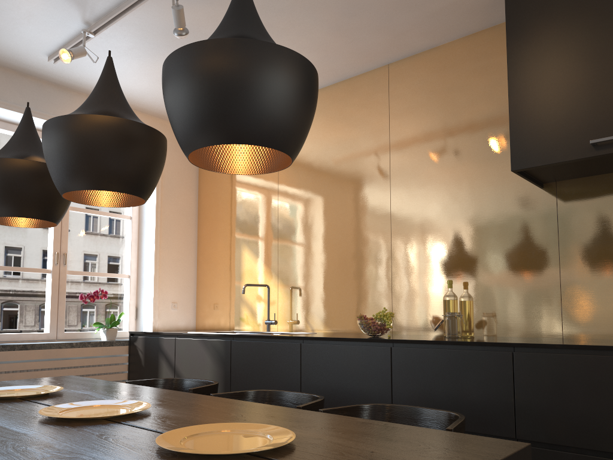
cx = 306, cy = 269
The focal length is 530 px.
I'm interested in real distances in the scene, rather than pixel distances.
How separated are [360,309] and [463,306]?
0.77 metres

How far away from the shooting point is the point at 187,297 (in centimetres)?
491

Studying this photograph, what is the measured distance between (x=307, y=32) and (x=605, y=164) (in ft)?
6.25

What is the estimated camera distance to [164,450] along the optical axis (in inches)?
50.6

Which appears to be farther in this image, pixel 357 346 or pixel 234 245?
pixel 234 245

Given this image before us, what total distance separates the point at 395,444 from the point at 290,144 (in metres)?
0.80

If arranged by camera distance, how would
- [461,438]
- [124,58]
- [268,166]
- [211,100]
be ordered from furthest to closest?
[124,58]
[268,166]
[461,438]
[211,100]

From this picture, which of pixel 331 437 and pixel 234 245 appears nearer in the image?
pixel 331 437

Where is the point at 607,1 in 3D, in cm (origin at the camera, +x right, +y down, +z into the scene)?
(138, -122, 242)

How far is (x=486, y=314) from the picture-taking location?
3169mm

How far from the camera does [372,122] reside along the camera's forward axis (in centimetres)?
380

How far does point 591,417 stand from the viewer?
2144mm

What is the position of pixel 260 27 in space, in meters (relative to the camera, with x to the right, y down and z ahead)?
(-0.12, -0.63, 1.37)

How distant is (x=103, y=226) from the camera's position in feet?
164

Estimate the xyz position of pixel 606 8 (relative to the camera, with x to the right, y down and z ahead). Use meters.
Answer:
(1.37, -1.20, 2.42)

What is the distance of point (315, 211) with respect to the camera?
13.4 ft

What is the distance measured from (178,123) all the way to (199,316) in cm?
378

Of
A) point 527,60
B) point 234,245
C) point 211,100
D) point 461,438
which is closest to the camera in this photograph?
point 211,100

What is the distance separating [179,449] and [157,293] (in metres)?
3.56

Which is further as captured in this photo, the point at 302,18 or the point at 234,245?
the point at 234,245

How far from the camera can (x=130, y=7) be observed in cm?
304

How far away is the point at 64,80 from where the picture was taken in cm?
401

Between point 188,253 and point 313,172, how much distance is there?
5.05 feet
